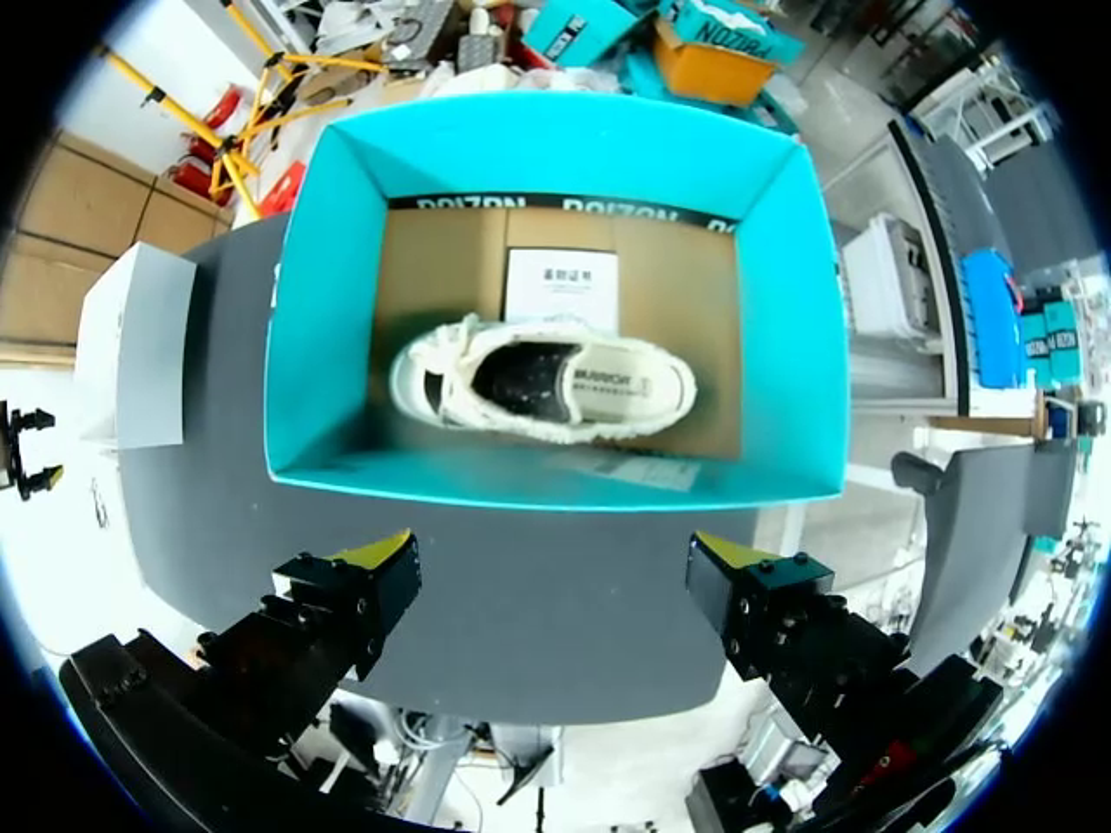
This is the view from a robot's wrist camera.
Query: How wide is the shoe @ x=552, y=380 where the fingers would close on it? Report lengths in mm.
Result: 87 mm
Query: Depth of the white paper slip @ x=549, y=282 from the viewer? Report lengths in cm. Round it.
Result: 35 cm
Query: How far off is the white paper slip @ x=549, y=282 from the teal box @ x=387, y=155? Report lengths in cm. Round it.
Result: 21 cm
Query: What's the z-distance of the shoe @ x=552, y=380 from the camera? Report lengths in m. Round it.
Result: 0.26 m
